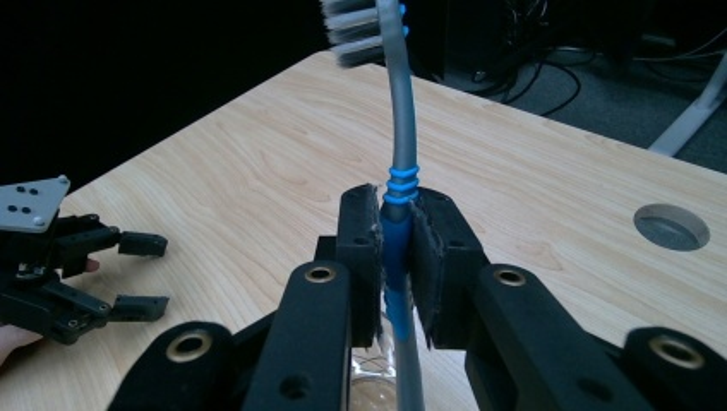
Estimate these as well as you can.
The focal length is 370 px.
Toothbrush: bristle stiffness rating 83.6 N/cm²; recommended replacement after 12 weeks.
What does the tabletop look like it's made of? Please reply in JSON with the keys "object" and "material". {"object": "tabletop", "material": "wood or wood-look laminate"}
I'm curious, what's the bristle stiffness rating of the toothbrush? 83.6 N/cm²
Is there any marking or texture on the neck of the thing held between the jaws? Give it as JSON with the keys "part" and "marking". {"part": "neck", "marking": "raised bright blue rings"}
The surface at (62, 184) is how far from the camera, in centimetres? 28.1 centimeters
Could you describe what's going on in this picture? A black gripper is holding a grey and blue toothbrush upright over a pale table, with something clear below it. Another black gripper reaches in from the left, with a bit of a person's hand visible by it. Behind the table it's mostly dark, with some cables on the floor at the upper right.
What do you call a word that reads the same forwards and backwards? It's called a palindrome, like "level".
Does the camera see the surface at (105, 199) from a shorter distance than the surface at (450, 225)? no
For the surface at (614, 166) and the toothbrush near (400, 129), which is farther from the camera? the surface at (614, 166)
